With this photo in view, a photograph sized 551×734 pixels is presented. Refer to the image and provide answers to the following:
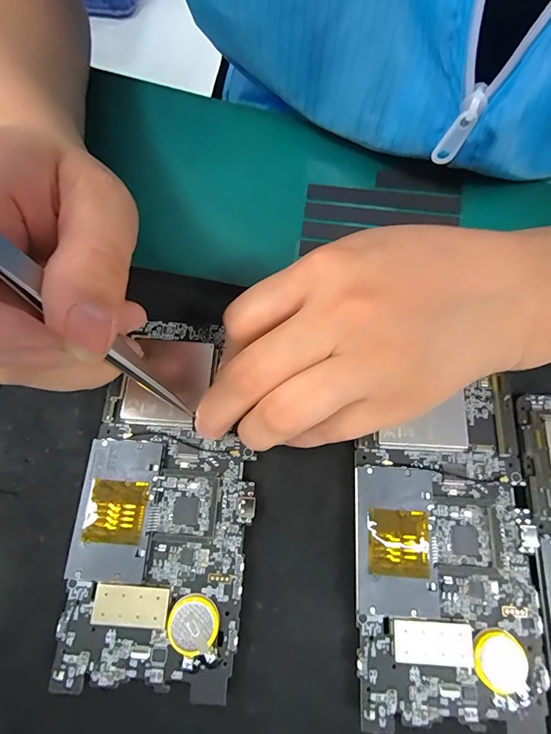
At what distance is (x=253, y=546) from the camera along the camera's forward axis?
16.4cm

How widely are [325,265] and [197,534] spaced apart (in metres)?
0.124

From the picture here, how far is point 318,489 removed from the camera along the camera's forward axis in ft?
0.563

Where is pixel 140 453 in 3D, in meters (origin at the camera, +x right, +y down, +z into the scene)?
(-0.061, 0.039, 0.169)

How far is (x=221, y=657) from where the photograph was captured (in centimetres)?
14.8

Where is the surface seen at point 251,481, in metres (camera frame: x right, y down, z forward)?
(-0.011, 0.052, 0.169)

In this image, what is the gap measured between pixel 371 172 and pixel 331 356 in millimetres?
157

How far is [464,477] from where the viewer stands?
0.544 ft

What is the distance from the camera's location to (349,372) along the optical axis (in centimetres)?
12.8

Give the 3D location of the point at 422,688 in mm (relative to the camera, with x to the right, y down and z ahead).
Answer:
(56, 123, 142)

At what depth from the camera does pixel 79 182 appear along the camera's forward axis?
115 mm

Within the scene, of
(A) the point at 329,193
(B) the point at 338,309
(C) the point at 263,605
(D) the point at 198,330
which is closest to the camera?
(B) the point at 338,309

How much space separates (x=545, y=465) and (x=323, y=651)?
125mm

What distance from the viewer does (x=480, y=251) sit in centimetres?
14.2

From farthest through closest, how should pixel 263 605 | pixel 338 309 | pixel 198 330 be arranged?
pixel 198 330 > pixel 263 605 > pixel 338 309

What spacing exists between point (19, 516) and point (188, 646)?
0.096 meters

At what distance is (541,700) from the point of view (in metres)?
0.142

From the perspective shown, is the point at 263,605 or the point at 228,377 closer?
the point at 228,377

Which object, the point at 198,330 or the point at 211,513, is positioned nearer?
the point at 211,513

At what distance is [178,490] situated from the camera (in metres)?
0.167

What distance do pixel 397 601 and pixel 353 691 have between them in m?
0.039

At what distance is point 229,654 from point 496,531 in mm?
121
